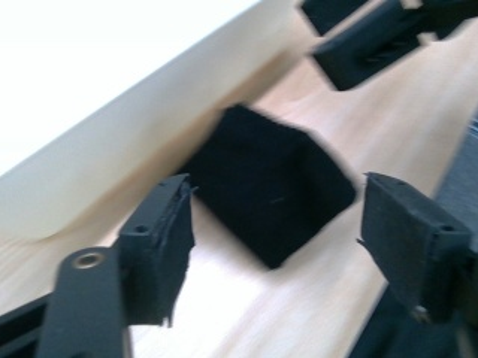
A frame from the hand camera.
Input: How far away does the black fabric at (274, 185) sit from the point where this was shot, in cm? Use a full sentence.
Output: The black fabric at (274, 185) lies at roughly 20.8 cm from the camera.
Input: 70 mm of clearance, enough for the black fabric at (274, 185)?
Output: No.
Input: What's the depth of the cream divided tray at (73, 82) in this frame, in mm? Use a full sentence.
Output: From where the picture was taken, the cream divided tray at (73, 82) is about 276 mm away.
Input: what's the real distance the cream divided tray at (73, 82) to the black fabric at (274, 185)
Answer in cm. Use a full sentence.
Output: In the real scene, the cream divided tray at (73, 82) and the black fabric at (274, 185) are separated by 19.9 cm, point to point.
